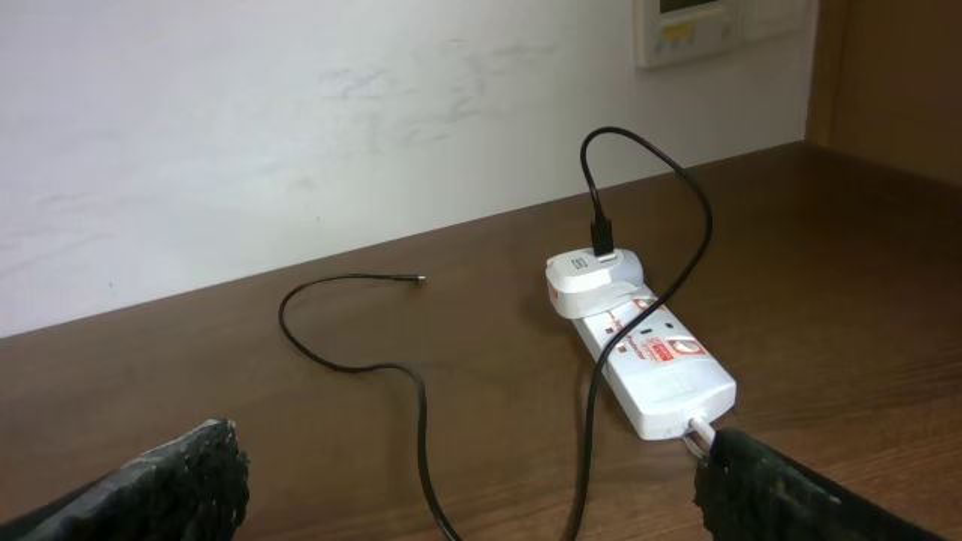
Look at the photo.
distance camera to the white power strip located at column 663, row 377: 0.300 m
